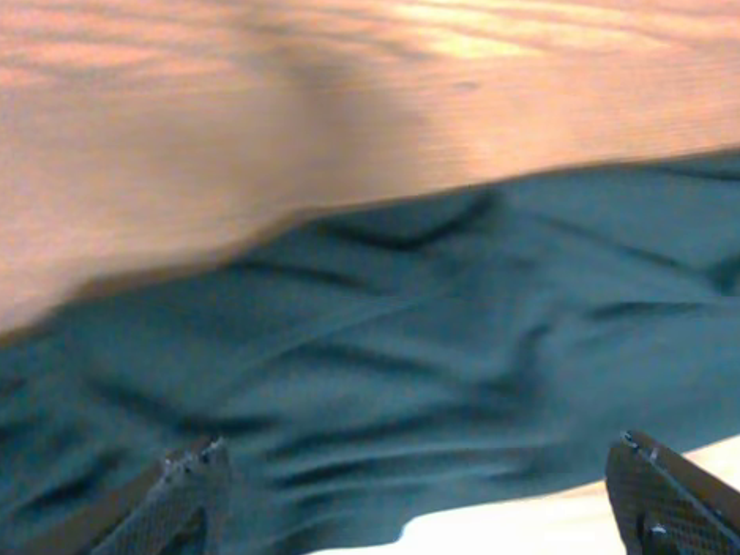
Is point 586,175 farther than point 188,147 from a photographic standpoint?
Yes

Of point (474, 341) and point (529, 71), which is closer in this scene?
point (474, 341)

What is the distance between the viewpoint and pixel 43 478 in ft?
0.743

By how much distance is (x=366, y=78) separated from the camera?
0.947ft

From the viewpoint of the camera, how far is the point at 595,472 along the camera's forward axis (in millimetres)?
274

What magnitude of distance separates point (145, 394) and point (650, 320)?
10.63 inches

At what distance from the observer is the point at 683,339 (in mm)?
287

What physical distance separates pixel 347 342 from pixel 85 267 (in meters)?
0.129

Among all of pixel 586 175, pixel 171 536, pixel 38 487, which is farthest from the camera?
pixel 586 175

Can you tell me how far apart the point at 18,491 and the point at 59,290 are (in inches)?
3.42

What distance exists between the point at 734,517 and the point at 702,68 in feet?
1.187

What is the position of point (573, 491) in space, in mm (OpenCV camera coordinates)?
(113, 118, 272)

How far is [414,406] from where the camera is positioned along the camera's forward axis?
256 mm

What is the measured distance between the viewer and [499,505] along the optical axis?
26.6cm

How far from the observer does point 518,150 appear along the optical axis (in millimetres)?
295

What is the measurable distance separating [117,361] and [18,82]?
0.146 m

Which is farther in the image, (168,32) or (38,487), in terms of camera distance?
(168,32)

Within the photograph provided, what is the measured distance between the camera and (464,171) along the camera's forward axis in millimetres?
289

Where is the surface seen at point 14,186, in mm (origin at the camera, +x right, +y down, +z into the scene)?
(-166, -43, 258)

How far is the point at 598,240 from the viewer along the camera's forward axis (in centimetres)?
29.4

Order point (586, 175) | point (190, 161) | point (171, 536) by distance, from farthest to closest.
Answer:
point (586, 175) > point (190, 161) > point (171, 536)

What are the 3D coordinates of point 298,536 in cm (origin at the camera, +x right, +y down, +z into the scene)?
(-3.3, 12.5, 25.0)

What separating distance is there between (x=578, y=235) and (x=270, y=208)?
17.6 centimetres
